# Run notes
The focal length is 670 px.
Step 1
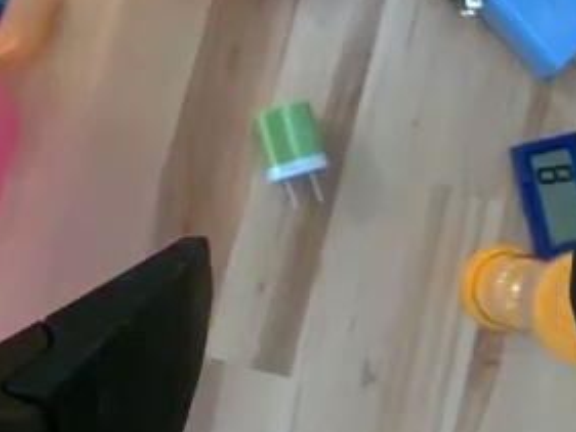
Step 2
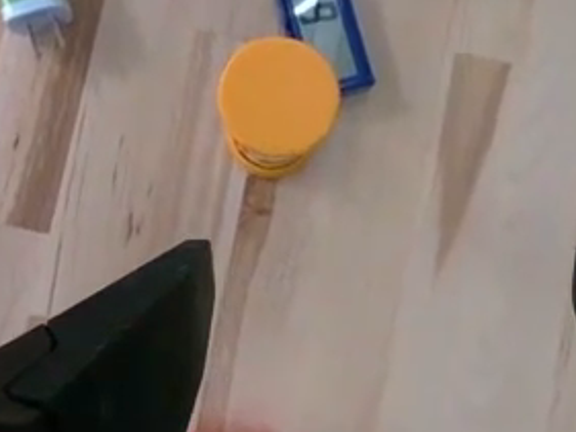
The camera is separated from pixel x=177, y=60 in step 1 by 0.34 meters.
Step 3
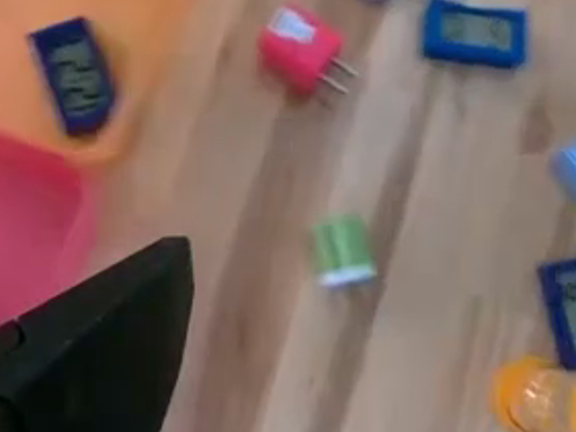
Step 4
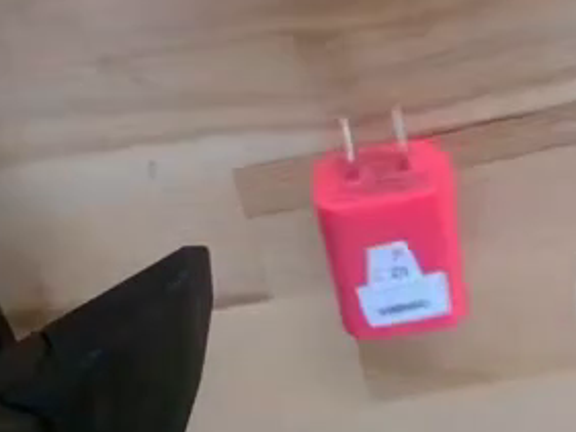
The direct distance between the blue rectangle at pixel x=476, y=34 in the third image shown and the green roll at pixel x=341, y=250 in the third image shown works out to 0.16 meters.
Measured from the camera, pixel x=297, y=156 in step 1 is 0.31 meters away.
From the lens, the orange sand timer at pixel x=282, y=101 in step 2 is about 0.24 meters away.
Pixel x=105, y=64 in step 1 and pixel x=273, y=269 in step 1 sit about 0.13 meters from each other.
